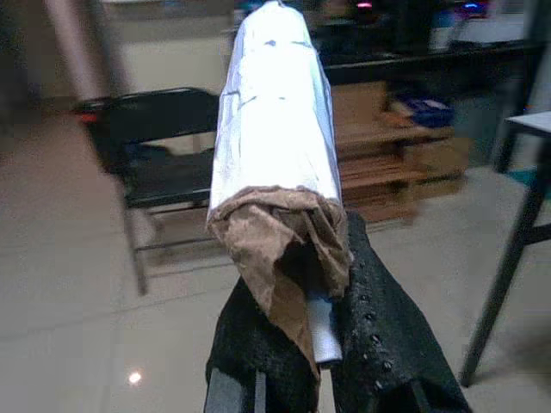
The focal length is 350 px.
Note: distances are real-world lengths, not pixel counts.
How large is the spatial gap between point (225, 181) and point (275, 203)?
0.071 ft

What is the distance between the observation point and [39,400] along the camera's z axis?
870 millimetres

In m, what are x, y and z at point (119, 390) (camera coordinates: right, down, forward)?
(-0.397, 0.464, 0.879)

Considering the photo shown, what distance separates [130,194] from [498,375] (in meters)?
1.110

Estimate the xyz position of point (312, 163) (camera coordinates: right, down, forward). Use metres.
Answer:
(0.008, -0.009, 0.077)

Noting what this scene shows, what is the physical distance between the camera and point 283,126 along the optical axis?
90 millimetres

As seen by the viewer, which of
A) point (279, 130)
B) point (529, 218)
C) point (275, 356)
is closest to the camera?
point (275, 356)

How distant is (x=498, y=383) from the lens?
0.851 m

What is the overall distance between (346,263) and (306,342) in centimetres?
1.6

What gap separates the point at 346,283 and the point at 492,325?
0.876 meters

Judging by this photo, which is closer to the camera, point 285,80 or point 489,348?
point 285,80

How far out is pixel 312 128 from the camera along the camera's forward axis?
92 mm

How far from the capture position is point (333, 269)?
66 millimetres

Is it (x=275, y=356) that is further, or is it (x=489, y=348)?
(x=489, y=348)

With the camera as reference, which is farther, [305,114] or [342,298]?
[305,114]

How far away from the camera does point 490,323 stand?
770 millimetres

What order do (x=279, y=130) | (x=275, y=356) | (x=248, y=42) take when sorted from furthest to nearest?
1. (x=248, y=42)
2. (x=279, y=130)
3. (x=275, y=356)

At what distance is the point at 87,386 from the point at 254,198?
105.8cm

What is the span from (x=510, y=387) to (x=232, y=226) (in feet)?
3.458

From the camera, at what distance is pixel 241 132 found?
0.304 ft

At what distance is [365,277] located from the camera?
0.073 meters

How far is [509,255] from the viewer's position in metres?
0.735

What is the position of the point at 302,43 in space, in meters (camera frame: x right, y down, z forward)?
(0.010, -0.066, 0.143)
